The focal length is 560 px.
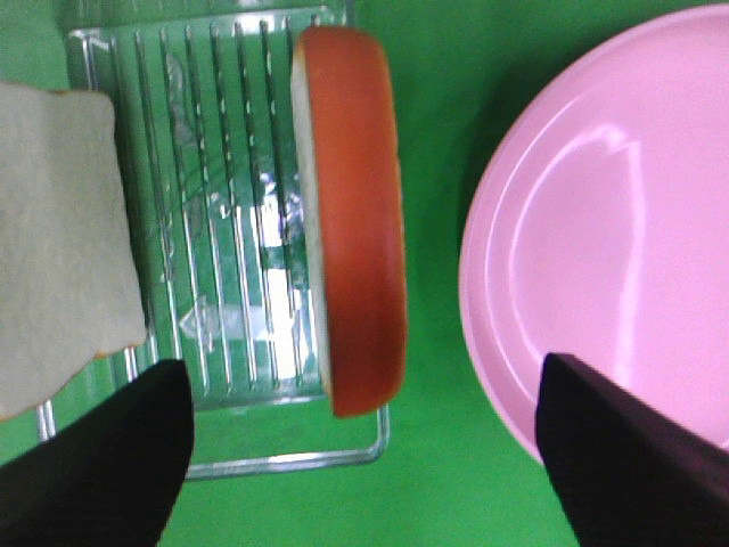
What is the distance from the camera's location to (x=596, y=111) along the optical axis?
0.780 feet

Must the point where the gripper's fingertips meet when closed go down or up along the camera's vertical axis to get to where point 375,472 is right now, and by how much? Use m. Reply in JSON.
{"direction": "down", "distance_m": 0.075}

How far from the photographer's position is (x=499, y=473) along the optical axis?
27.1 cm

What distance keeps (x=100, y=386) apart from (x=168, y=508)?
0.178 metres

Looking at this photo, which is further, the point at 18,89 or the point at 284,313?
the point at 284,313

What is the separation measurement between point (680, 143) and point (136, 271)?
0.247m

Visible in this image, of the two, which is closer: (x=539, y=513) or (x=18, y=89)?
(x=18, y=89)

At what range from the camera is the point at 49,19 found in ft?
0.802

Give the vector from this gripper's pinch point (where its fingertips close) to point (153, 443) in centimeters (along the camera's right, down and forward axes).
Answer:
(-3.7, 0.3, -2.1)

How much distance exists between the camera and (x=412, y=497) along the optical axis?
0.272 m

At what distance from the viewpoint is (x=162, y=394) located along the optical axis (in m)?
0.103

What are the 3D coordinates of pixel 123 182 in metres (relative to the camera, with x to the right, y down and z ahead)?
(-0.107, -0.029, 0.253)

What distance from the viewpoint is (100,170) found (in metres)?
0.228

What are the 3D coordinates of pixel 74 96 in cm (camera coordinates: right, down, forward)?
(-10.8, -5.7, 21.4)

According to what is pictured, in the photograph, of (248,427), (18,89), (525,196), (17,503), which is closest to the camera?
(17,503)

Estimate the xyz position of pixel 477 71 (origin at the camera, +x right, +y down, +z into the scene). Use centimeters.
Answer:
(5.1, -7.8, 24.7)

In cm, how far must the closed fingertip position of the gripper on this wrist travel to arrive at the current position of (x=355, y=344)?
1.1

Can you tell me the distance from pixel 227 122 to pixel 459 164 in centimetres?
10.5

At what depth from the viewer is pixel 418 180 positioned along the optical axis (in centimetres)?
25.3

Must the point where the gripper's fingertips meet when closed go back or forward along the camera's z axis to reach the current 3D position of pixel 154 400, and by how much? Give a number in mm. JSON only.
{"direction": "back", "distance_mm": 21}

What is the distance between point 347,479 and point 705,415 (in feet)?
0.557

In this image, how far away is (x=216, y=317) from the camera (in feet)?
0.853

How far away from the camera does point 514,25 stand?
24.5cm

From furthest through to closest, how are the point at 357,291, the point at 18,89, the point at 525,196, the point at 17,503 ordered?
1. the point at 525,196
2. the point at 18,89
3. the point at 357,291
4. the point at 17,503

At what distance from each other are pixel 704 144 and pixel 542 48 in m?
0.081

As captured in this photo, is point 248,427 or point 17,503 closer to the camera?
point 17,503

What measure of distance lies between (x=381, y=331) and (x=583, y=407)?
44 millimetres
